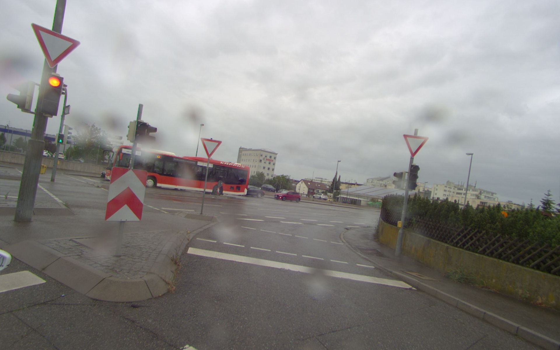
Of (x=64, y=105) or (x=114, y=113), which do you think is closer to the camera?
(x=114, y=113)

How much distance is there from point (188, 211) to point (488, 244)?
1117 cm

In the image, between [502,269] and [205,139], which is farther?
[205,139]

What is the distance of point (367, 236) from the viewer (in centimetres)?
1474

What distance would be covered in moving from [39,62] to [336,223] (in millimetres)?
16914

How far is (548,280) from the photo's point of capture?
570cm

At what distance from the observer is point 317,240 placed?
1110 centimetres

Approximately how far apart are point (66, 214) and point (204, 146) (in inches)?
195

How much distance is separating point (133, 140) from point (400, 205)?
985 centimetres

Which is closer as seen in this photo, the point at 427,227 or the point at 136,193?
the point at 136,193

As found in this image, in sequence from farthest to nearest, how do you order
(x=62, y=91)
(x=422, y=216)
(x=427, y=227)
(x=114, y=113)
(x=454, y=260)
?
1. (x=422, y=216)
2. (x=427, y=227)
3. (x=454, y=260)
4. (x=62, y=91)
5. (x=114, y=113)

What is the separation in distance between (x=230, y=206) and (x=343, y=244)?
403 inches

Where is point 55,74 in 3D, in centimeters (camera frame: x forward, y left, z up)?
(608, 476, 221)

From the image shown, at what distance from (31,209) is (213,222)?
17.9ft

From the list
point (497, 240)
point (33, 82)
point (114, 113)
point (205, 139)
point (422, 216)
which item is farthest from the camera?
point (205, 139)

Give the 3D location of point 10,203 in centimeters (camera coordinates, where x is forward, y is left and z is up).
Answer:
(739, 696, -50)

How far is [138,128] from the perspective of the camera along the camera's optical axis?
317 inches

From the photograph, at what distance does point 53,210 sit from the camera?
752 centimetres

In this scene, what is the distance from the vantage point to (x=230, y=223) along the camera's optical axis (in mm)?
11206

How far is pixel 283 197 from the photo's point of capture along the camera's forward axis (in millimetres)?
40687

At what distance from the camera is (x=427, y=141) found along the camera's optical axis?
9742mm

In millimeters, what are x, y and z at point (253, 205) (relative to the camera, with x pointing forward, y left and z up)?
(22451, 2193, -1720)

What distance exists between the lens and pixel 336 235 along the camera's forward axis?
13697 millimetres
